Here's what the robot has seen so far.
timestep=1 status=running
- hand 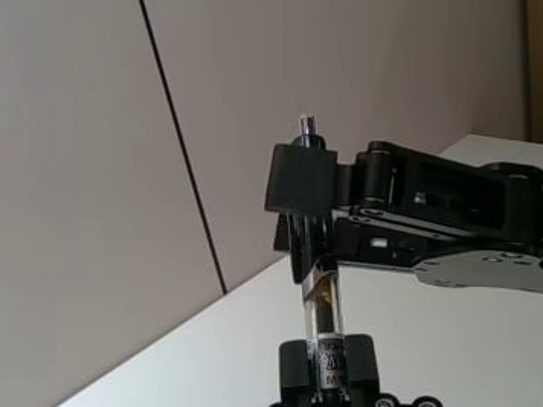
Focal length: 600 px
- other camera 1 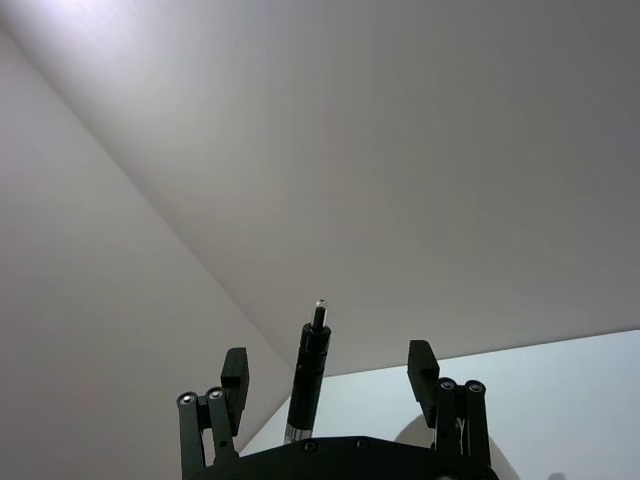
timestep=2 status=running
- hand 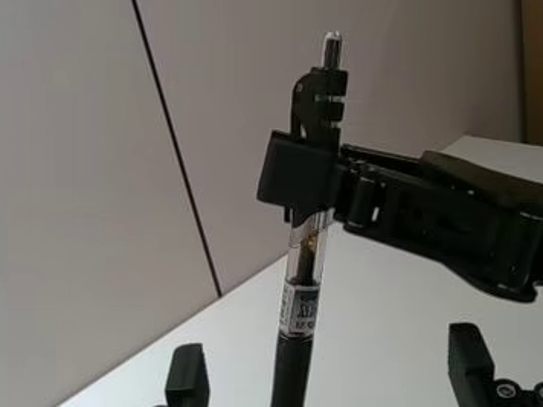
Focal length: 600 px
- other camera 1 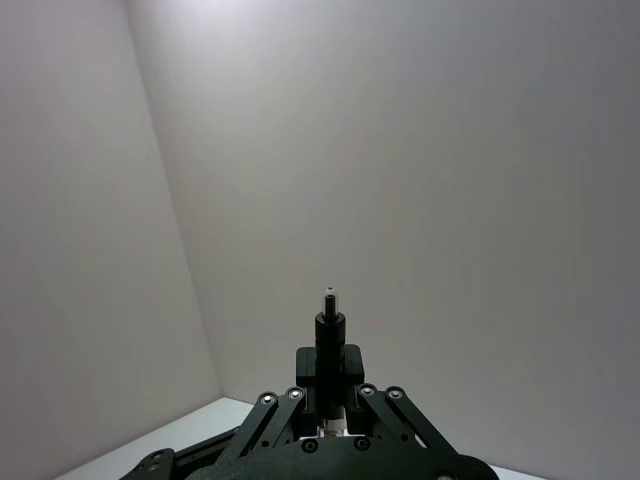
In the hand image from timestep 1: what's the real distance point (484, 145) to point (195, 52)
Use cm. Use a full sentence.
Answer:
The distance from point (484, 145) to point (195, 52) is 42.1 cm.
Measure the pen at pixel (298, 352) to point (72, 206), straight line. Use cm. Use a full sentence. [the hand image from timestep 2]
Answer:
The pen at pixel (298, 352) and point (72, 206) are 32.9 cm apart.
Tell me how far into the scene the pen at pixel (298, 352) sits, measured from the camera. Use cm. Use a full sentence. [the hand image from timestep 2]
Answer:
The camera sees the pen at pixel (298, 352) at a depth of 18.8 cm.
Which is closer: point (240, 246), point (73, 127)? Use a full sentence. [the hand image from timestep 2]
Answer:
Of point (240, 246) and point (73, 127), nearest the camera position is point (73, 127).
